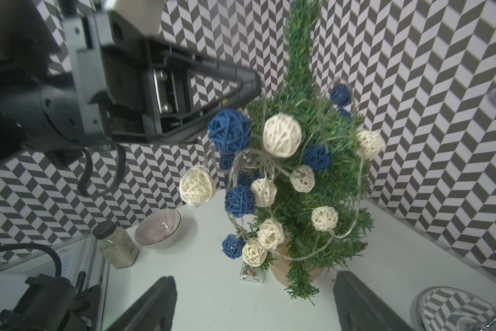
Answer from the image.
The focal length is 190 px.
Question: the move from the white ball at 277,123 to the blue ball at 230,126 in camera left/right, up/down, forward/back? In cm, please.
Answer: 3.7 cm to the left, 0.7 cm down, 2.5 cm back.

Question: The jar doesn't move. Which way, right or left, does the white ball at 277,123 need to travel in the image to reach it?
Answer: Left.

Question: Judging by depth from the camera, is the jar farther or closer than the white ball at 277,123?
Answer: Farther.

